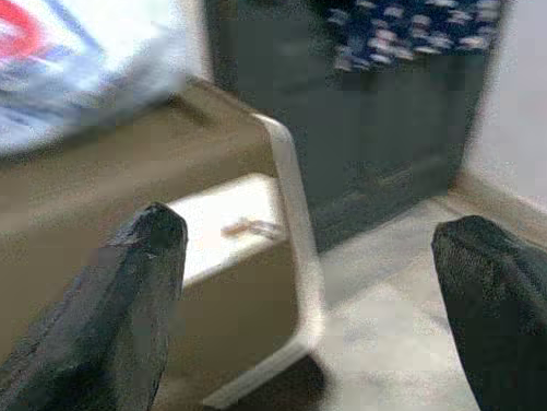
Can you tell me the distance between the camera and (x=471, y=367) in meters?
0.083

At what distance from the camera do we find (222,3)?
666mm

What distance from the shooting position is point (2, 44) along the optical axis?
10.55 inches

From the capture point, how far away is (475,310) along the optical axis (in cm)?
8.1

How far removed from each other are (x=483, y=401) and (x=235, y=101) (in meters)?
0.271

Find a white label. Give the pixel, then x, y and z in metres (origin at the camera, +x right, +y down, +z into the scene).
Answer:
(228,235), at (-0.030, 0.020, 0.291)

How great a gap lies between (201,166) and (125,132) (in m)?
0.085

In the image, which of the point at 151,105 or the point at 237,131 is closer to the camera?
the point at 237,131

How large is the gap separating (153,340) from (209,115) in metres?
0.250

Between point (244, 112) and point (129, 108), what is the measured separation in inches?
3.93

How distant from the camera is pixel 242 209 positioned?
0.291 meters

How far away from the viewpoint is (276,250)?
0.314 m

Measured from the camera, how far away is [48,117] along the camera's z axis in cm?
30.1

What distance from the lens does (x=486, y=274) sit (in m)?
0.076

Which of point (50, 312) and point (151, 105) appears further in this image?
point (151, 105)

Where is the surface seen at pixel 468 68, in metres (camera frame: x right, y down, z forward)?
(0.460, -0.322, 1.025)

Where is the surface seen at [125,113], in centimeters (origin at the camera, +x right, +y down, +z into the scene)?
(-11.5, -7.2, 34.0)

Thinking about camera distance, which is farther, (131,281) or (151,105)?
(151,105)
